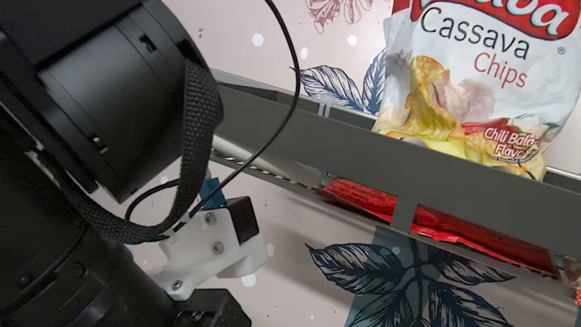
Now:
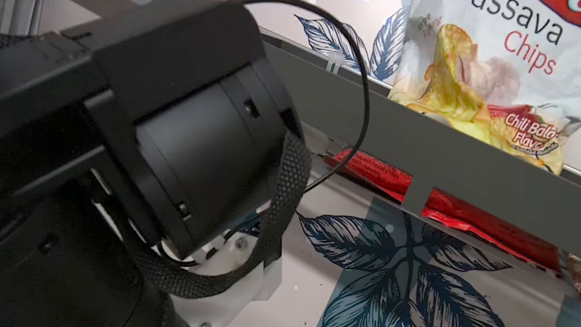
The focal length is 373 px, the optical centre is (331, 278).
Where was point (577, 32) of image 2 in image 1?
[543, 45]
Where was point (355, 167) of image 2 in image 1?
[344, 195]
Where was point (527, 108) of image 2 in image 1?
[504, 121]
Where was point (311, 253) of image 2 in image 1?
[323, 282]
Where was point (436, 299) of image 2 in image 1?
[449, 315]
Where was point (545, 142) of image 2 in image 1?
[525, 150]
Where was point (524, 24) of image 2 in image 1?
[491, 45]
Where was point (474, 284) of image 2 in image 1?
[485, 296]
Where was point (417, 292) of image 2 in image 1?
[429, 310]
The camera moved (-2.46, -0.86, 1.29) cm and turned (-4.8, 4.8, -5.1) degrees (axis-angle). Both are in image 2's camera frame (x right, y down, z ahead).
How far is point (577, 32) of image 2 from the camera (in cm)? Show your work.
In image 1: (543, 45)
Lens distortion: small, but non-square pixels can throw off triangulation
Estimated depth ~ 26.7 cm
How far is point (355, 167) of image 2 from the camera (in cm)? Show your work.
In image 1: (344, 195)
Lens distortion: small, but non-square pixels can throw off triangulation
Estimated depth ~ 26.8 cm
